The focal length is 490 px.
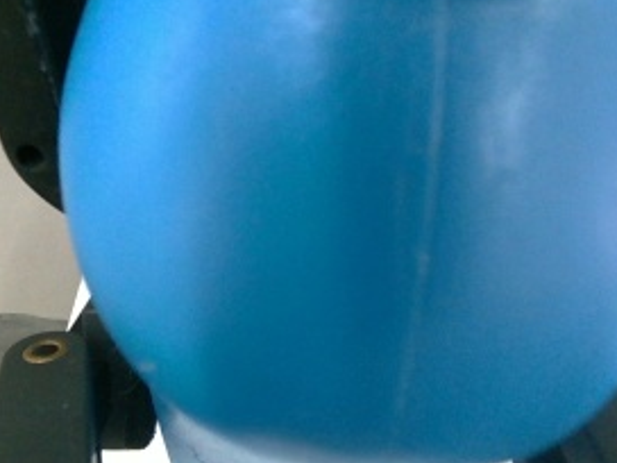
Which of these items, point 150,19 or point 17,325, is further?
point 17,325

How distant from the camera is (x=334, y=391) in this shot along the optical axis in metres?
0.056

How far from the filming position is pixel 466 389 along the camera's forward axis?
0.189 ft

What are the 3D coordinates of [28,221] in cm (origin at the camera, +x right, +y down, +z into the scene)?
(-61.4, -2.3, 100.9)

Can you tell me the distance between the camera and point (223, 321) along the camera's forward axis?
2.08 inches

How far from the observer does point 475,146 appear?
5.0cm

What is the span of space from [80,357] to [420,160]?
5.9cm

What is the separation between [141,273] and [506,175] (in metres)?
0.039

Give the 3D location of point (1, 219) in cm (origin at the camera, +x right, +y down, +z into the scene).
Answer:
(-67.3, -2.8, 100.1)

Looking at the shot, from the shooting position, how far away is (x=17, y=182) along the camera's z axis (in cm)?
106.5

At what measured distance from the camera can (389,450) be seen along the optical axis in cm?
6.0

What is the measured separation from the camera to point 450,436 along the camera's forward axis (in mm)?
60

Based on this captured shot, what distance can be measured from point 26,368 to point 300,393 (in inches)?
1.73

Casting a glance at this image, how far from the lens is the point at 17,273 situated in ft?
3.084

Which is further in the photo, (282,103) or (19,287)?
(19,287)

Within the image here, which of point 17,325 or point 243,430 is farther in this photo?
point 17,325

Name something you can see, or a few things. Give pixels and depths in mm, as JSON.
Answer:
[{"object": "rounded blue shoulder", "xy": [375, 216], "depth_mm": 50}]
